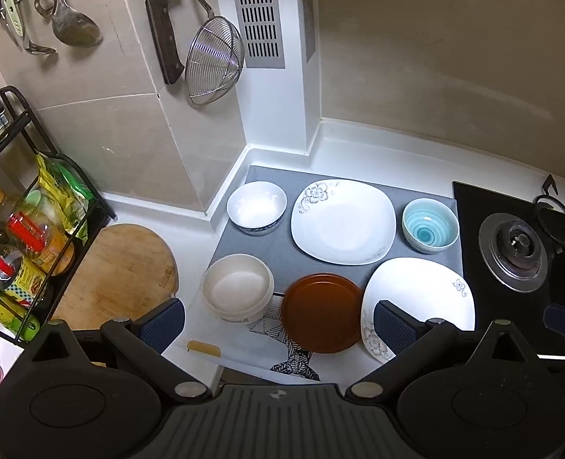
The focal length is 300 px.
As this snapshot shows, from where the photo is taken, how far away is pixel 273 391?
0.063 metres

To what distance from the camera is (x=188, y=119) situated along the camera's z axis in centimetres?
45.0

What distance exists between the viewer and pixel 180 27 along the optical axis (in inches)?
13.77

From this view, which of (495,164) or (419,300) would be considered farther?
(495,164)

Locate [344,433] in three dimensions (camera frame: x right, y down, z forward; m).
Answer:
(0.012, 0.039, 0.047)

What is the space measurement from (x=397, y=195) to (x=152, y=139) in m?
0.493

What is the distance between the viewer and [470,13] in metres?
0.378

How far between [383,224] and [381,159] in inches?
8.49

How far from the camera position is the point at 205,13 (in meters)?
0.390

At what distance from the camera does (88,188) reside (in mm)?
564

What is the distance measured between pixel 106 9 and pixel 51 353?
0.382 m

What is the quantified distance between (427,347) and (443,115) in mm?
676

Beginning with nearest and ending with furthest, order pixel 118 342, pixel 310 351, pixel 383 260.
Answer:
pixel 118 342 < pixel 310 351 < pixel 383 260

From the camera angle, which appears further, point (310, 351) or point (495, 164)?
point (495, 164)

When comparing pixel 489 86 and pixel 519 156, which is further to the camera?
pixel 519 156

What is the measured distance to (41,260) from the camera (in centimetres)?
49.5

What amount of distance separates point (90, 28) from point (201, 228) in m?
0.427

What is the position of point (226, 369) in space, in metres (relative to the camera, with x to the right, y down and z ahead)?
(-0.090, 0.222, 0.443)

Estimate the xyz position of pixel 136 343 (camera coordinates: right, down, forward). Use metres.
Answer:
(-0.044, 0.034, 0.079)

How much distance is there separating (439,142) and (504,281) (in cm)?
35.8

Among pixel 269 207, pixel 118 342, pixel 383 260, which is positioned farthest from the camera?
pixel 269 207

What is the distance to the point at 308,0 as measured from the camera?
1.371 ft

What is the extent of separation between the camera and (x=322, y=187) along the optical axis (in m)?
0.608
